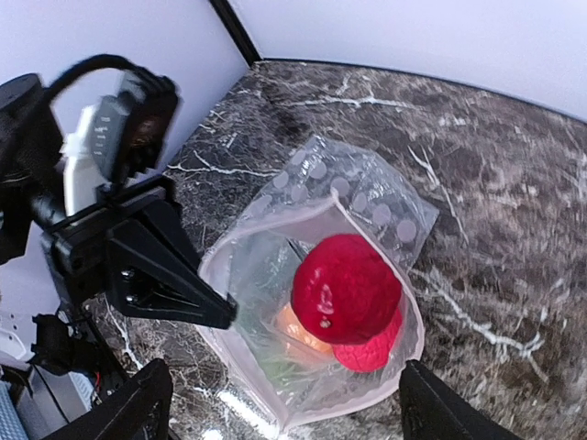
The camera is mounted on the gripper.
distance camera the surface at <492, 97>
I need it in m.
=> 0.416m
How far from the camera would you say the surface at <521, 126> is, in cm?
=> 37.4cm
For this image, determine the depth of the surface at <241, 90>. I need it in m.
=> 0.680m
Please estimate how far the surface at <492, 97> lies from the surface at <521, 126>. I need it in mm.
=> 75mm
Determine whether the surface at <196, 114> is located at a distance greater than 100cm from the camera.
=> no
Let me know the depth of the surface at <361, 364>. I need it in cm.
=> 19.8cm
